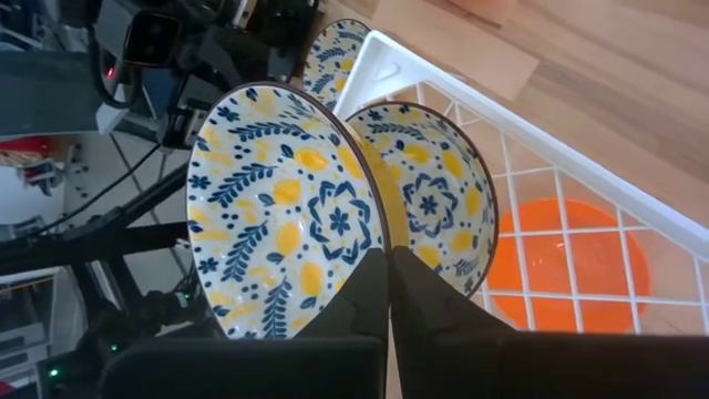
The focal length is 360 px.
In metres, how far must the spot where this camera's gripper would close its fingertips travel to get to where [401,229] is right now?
0.020

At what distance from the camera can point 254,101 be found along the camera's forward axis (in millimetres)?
145

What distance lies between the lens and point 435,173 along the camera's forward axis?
0.222 meters

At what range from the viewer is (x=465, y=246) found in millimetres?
209

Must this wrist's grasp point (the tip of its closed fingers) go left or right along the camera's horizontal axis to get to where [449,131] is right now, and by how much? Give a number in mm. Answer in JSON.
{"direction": "right", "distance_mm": 37}

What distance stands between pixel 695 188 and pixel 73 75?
1929mm

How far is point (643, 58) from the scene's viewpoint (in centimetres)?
27.5

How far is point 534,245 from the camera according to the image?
0.675 feet

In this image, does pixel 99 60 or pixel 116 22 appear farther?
pixel 99 60

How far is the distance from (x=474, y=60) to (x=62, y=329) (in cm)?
654.5

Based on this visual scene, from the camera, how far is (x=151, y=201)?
52.3 centimetres

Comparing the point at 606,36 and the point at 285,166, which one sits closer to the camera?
the point at 285,166

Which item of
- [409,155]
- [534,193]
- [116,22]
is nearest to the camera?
[534,193]

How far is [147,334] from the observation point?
0.698 meters

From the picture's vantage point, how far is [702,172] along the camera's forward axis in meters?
0.258

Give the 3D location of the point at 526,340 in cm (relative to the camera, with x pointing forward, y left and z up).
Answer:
(3.7, -1.8, -1.4)

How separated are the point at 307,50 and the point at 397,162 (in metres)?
0.336

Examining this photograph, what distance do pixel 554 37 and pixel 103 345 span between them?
0.802m

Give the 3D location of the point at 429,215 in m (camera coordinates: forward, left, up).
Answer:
(0.231, -0.050, -0.008)

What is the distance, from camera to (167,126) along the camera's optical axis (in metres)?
0.328

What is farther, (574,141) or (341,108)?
(574,141)

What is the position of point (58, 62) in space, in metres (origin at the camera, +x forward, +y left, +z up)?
(1.491, 1.230, 0.586)

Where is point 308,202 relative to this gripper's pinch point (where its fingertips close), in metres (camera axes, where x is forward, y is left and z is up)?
(0.059, 0.031, 0.019)

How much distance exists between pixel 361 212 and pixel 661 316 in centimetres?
28.4

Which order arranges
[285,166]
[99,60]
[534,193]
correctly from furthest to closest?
[99,60] > [534,193] > [285,166]

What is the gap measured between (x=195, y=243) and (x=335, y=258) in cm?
7.0

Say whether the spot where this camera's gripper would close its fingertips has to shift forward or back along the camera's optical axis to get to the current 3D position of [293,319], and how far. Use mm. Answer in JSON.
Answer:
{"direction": "forward", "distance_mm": 58}
